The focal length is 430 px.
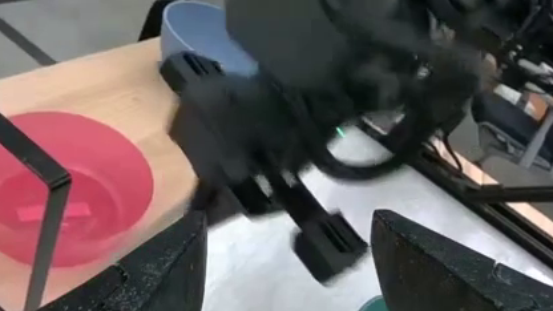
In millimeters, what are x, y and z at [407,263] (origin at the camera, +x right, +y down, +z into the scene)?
(26, 22, 89)

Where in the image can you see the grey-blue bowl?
(192, 32)

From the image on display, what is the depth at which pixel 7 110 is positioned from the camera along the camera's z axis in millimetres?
345

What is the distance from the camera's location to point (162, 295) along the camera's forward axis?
0.069 m

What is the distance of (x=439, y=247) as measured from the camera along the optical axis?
84 mm

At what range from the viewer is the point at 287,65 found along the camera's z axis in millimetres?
178

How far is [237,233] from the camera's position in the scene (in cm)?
44.3

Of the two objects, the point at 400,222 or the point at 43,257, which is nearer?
the point at 400,222

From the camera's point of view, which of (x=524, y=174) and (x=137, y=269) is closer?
(x=137, y=269)

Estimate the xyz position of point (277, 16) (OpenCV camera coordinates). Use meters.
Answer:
(0.000, -0.056, 0.174)

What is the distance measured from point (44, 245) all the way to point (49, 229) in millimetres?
14

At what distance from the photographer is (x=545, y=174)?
98.18 inches

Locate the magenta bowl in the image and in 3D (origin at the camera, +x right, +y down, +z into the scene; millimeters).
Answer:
[110,173], at (-129, 14, 328)

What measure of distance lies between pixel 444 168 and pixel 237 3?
669mm

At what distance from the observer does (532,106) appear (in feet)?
9.212

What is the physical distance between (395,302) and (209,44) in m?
0.470

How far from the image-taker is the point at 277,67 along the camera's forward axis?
0.180 meters

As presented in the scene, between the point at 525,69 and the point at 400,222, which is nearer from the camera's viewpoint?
the point at 400,222

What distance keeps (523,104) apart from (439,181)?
97.50 inches
